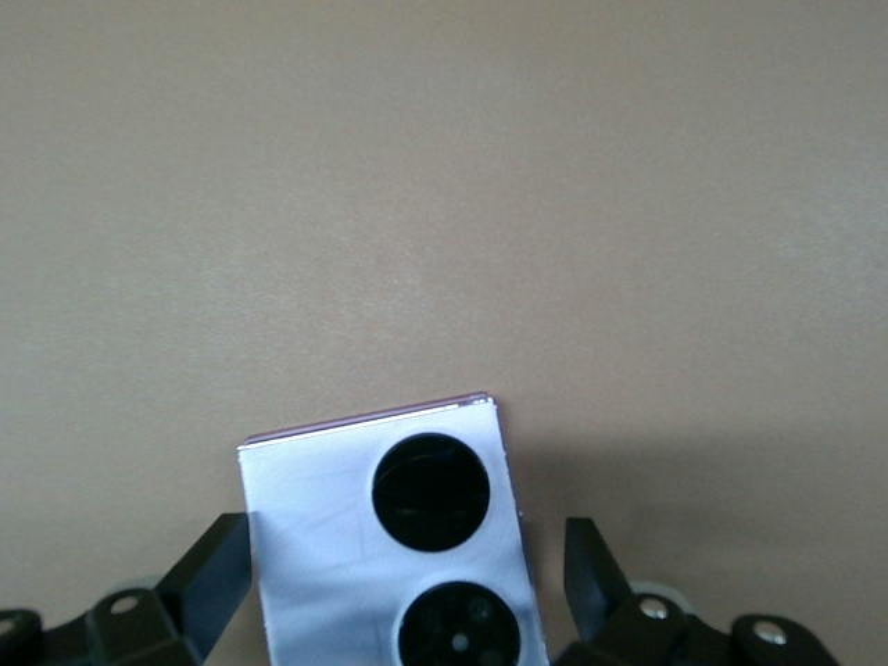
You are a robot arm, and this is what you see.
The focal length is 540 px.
> From the jaws, how far left or right is the lavender phone in cm?
0.3 centimetres left
> Report the lavender phone's offset above or below the gripper's aim line in the gripper frame. Measure in cm.
1.3 centimetres up
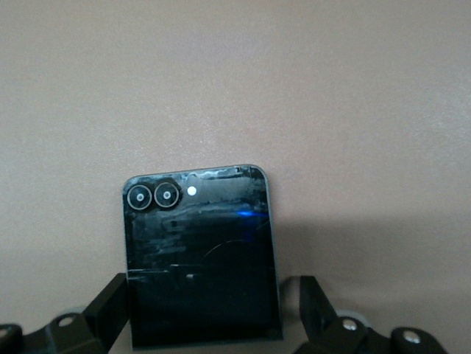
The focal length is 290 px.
> From the jaws, how far left or right is the small squarish folded phone at pixel <199, 259> in cm?
0.7 centimetres left
> Report the small squarish folded phone at pixel <199, 259>'s offset above or below the gripper's aim line in the gripper frame. Measure in cm.
2.6 centimetres up
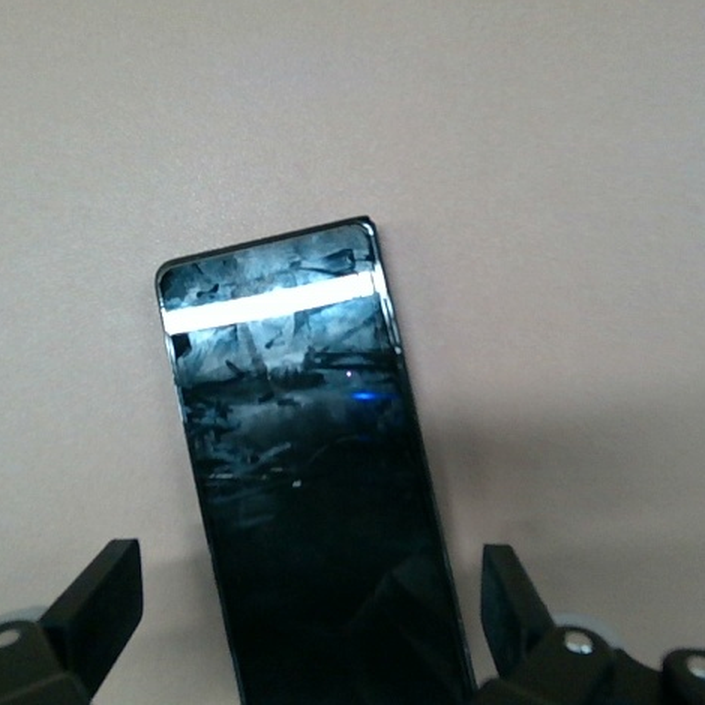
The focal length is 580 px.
> From the jaws, how far left or right is the phone at pixel <306, 465> in cm?
0.3 centimetres left
> Report the phone at pixel <306, 465>'s offset above or below the gripper's aim line in the gripper frame. Measure in cm.
2.3 centimetres up
